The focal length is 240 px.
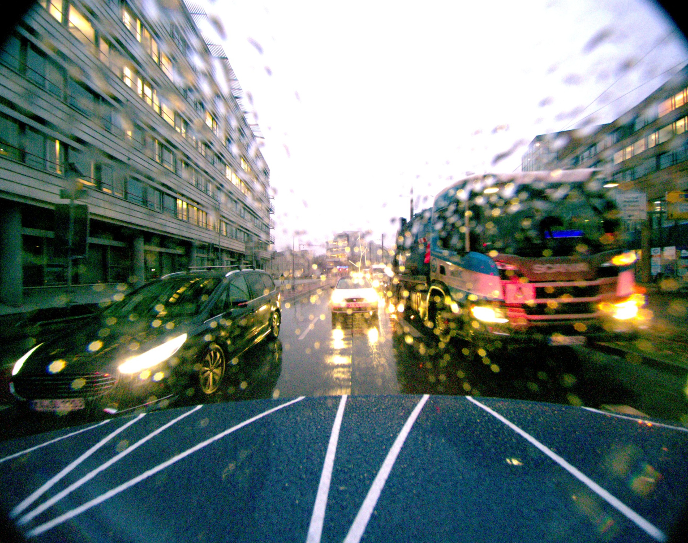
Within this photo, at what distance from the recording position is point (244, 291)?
450 centimetres

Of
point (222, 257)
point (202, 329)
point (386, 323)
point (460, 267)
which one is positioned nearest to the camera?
point (202, 329)

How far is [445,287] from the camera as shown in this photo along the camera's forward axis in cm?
445

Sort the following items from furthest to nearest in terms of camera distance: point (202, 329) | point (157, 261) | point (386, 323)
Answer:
point (157, 261)
point (386, 323)
point (202, 329)

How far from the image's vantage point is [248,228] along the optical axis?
33.4 metres

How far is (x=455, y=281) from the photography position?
13.3ft

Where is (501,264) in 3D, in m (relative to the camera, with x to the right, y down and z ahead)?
(2.20, -0.14, 3.41)

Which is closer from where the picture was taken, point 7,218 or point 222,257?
point 7,218

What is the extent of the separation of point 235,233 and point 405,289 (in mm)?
27181

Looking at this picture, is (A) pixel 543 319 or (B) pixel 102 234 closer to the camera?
(A) pixel 543 319

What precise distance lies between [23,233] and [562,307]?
17.3m

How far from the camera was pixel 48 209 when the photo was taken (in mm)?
9775

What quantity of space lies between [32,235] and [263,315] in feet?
41.2

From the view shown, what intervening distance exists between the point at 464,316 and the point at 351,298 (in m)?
5.12

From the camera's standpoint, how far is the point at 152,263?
1733 centimetres

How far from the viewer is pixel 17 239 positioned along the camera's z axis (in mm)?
9089

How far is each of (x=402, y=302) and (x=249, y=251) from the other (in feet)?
73.1

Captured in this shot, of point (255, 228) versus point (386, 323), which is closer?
point (386, 323)

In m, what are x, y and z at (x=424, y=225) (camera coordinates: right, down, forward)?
(2.16, -1.33, 6.64)

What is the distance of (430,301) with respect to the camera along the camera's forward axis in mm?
5314

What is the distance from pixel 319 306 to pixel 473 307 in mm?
9522

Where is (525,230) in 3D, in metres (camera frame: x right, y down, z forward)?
(3.50, -0.85, 4.70)

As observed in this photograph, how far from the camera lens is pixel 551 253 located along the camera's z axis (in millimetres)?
3660
